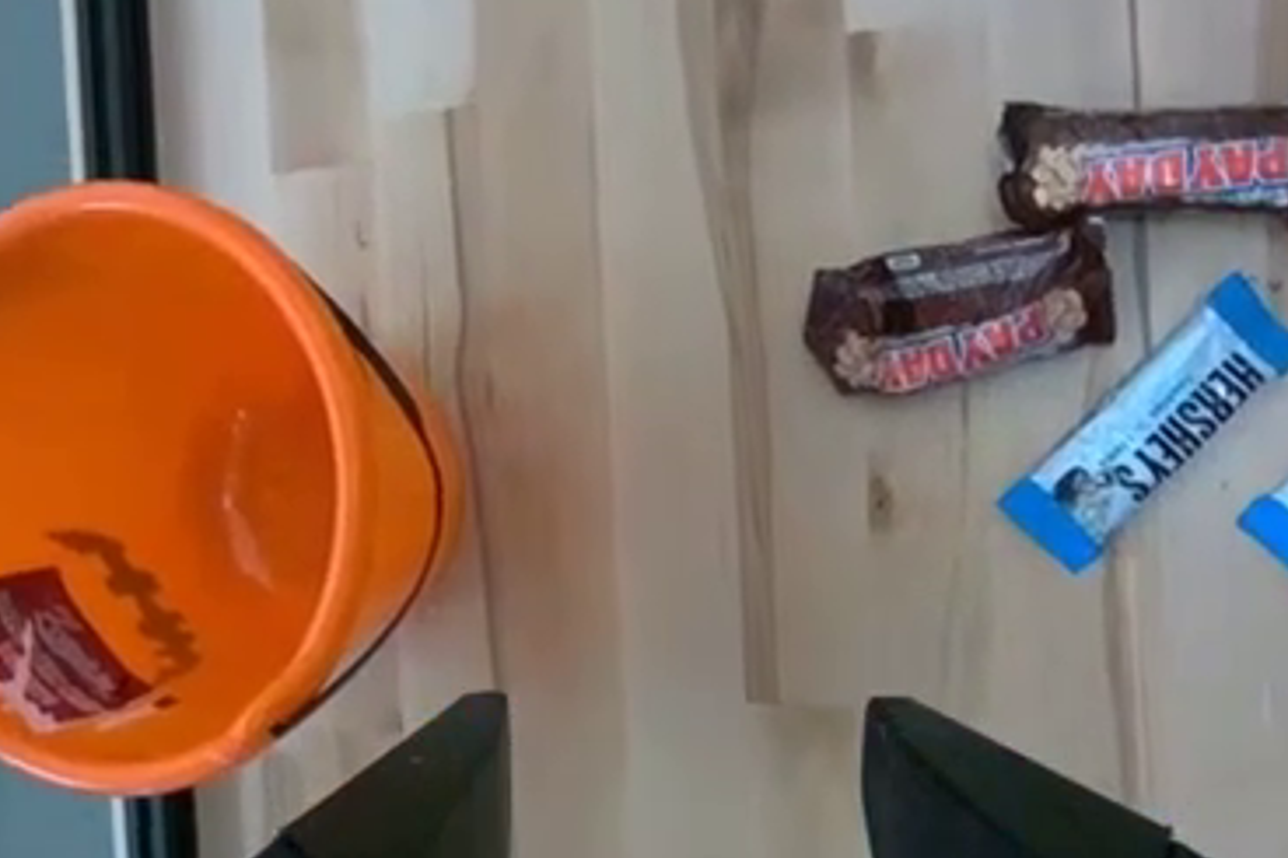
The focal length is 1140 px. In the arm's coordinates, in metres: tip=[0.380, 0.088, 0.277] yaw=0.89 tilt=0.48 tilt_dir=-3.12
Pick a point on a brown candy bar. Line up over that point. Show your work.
Brown candy bar: at (1212, 155)
Spot straight below the gripper: (897, 614)
Error right in the image ≈ 0.092 m
Error up in the image ≈ 0.134 m
Image right, in the arm's axes = (cos(yaw), sin(yaw)) = (cos(0.89), sin(0.89)) = (0.629, 0.777)
Image up, in the arm's axes = (-sin(yaw), cos(yaw)) = (-0.777, 0.629)
Move = error right * image right + error up * image up = 0.092 * (0.629, 0.777) + 0.134 * (-0.777, 0.629) = (-0.046, 0.156) m
Goal = tip + move = (0.380, 0.088) + (-0.046, 0.156) = (0.334, 0.244) m
Length of the move = sqrt((-0.046)^2 + 0.156^2) = 0.163 m
Lined up already (within 0.02 m)? 0.163 >= 0.02, so no
